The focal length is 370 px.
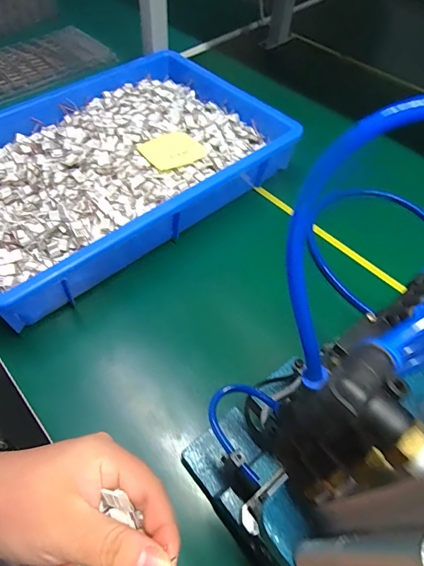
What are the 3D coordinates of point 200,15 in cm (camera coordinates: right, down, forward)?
(-3.4, -63.6, 89.0)

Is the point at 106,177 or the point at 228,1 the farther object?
the point at 228,1

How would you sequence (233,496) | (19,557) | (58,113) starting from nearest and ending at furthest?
(19,557), (233,496), (58,113)

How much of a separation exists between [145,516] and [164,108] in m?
0.52

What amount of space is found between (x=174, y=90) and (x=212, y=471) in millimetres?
531

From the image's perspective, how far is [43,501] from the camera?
0.20 meters

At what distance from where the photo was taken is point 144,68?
586 mm

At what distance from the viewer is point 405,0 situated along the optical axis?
1015mm

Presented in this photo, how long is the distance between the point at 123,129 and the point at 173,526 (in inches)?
18.62

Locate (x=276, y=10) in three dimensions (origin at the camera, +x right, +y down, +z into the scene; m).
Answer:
(0.123, -0.549, 0.769)

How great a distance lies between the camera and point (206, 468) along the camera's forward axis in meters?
0.32

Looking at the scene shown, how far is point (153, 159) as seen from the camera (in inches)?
18.72

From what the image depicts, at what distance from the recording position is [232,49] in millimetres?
815

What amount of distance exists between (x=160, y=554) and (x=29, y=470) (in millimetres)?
88

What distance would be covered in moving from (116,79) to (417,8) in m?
0.88

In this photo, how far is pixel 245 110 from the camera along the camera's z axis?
0.56 meters

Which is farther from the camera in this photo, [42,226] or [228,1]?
[228,1]

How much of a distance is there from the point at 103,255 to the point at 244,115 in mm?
327

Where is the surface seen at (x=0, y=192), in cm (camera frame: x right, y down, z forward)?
(-27.6, -11.7, 46.1)

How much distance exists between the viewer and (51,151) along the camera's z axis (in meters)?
0.50

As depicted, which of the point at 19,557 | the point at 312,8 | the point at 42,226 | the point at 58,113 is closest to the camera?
the point at 19,557

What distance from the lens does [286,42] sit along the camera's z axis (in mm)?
808

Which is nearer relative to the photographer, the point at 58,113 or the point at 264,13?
the point at 58,113
